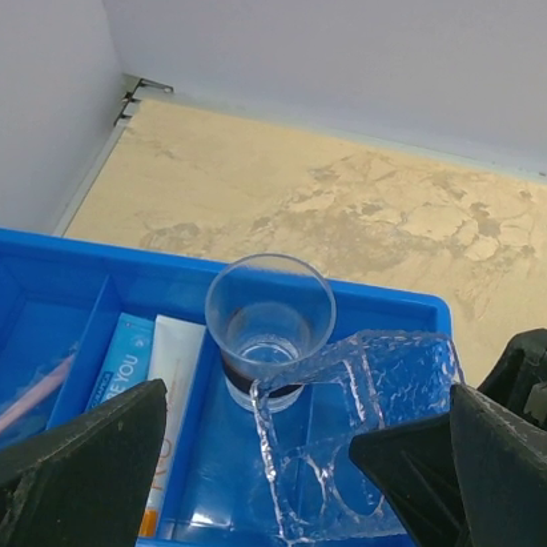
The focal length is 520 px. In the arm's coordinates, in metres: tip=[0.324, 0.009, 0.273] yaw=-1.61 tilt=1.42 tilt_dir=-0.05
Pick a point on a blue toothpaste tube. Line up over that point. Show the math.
Blue toothpaste tube: at (129, 353)
Spot straight below the gripper: (282, 522)
Error right in the picture ≈ -0.122 m
Error up in the picture ≈ 0.130 m
Picture right, in the arm's axes = (cos(yaw), sin(yaw)) = (cos(-1.61), sin(-1.61)) = (-0.039, -0.999)
Picture up, in the arm's axes = (-sin(yaw), cos(yaw)) = (0.999, -0.039)
Move = error right × picture right + error up × picture up = -0.122 × (-0.039, -0.999) + 0.130 × (0.999, -0.039) = (0.135, 0.117) m
Goal = tip + move = (0.324, 0.009) + (0.135, 0.117) = (0.459, 0.126) m
Length of the move = √(0.135² + 0.117²) = 0.179 m
Lined up to begin with (within 0.02 m)? 0.179 ≥ 0.02, so no
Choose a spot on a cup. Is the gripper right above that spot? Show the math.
Cup: at (268, 304)
Spot straight below the gripper: (282, 522)
Error right in the picture ≈ -0.018 m
Error up in the picture ≈ 0.152 m
Picture right, in the arm's axes = (cos(yaw), sin(yaw)) = (cos(-1.61), sin(-1.61)) = (-0.039, -0.999)
Picture up, in the arm's axes = (-sin(yaw), cos(yaw)) = (0.999, -0.039)
Move = error right × picture right + error up × picture up = -0.018 × (-0.039, -0.999) + 0.152 × (0.999, -0.039) = (0.153, 0.012) m
Goal = tip + move = (0.324, 0.009) + (0.153, 0.012) = (0.477, 0.021) m
Length of the move = √(0.153² + 0.012²) = 0.153 m
Lined up (within 0.02 m)? 0.153 ≥ 0.02, so no
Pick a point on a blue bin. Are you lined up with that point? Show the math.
Blue bin: at (23, 297)
Spot straight below the gripper: (282, 522)
Error right in the picture ≈ -0.218 m
Error up in the picture ≈ 0.179 m
Picture right, in the arm's axes = (cos(yaw), sin(yaw)) = (cos(-1.61), sin(-1.61)) = (-0.039, -0.999)
Picture up, in the arm's axes = (-sin(yaw), cos(yaw)) = (0.999, -0.039)
Move = error right × picture right + error up × picture up = -0.218 × (-0.039, -0.999) + 0.179 × (0.999, -0.039) = (0.187, 0.211) m
Goal = tip + move = (0.324, 0.009) + (0.187, 0.211) = (0.511, 0.220) m
Length of the move = √(0.187² + 0.211²) = 0.282 m
Lined up (within 0.02 m)? 0.282 ≥ 0.02, so no
